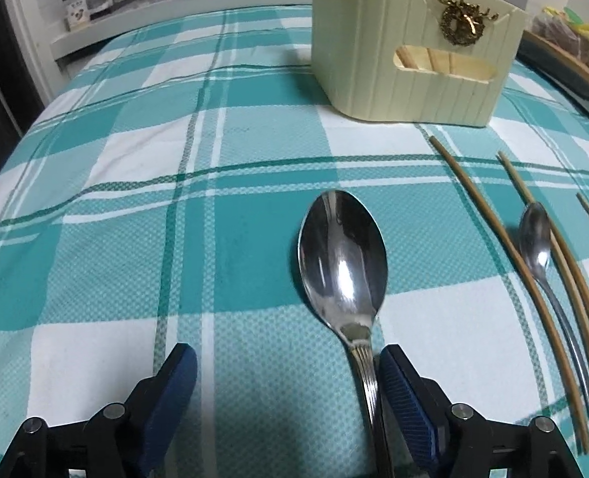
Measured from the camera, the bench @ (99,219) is 163 mm away.
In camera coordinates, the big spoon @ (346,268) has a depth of 126 mm.
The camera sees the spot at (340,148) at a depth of 200 mm.
